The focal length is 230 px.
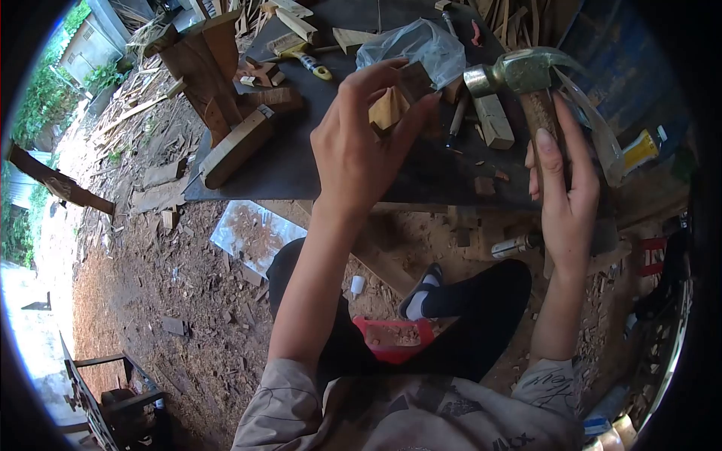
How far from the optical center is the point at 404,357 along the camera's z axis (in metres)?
0.526

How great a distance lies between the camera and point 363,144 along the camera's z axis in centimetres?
15.1

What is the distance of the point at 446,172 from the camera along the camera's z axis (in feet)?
0.846

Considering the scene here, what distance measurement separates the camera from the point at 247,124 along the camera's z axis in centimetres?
25.9

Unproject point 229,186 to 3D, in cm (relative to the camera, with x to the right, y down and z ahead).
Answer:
(-17.3, -5.5, 28.2)

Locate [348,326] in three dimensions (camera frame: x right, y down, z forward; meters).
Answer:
(-0.015, 0.196, 0.424)

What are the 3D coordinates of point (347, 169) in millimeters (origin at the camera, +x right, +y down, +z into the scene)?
(-7, -43, 172)

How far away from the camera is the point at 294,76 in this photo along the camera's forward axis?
326 millimetres

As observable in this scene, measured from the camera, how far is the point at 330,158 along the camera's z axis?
174 millimetres

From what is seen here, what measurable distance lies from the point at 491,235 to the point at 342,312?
782mm

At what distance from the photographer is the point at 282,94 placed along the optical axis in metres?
0.279

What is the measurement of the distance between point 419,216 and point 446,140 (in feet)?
2.659

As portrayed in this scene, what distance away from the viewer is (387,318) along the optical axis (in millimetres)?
1005

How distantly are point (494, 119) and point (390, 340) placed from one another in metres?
0.994

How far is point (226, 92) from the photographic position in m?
0.219

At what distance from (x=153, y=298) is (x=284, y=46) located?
172.4 cm
